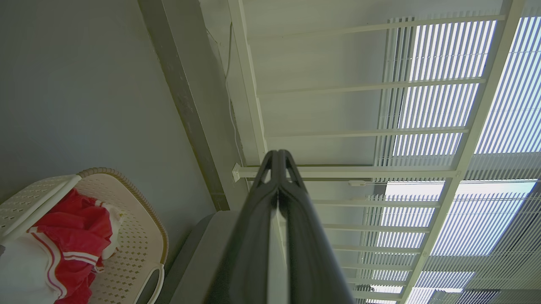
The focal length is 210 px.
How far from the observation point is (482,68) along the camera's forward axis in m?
0.647

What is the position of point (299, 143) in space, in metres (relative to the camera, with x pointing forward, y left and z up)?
(0.989, -0.144, 0.007)

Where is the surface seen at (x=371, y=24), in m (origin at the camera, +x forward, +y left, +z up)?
(0.718, -0.362, 0.427)

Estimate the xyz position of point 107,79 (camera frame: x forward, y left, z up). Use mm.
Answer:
(475, 382, 154)

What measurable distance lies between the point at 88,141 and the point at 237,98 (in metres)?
0.672

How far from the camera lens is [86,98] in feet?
1.396

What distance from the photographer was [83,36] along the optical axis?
420 mm

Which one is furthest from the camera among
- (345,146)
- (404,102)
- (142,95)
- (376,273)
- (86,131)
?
(376,273)

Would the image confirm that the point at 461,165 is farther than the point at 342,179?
No

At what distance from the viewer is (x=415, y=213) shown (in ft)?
3.260

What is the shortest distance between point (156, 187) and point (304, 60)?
71.5 centimetres

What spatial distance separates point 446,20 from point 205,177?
3.386 feet

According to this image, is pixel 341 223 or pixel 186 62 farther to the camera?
pixel 341 223

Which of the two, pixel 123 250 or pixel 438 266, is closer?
pixel 123 250

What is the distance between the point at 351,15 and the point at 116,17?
72.6 centimetres

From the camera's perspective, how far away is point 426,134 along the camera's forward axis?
79.7 centimetres

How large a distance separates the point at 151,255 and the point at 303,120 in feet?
2.396

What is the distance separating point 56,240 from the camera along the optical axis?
30.6cm

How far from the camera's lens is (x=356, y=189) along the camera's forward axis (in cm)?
105.7

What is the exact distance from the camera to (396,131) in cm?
79.5

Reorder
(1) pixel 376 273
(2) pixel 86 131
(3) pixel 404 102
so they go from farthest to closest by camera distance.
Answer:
(1) pixel 376 273 → (3) pixel 404 102 → (2) pixel 86 131

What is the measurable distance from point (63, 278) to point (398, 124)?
101.8 centimetres

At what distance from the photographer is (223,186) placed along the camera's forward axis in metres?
0.905
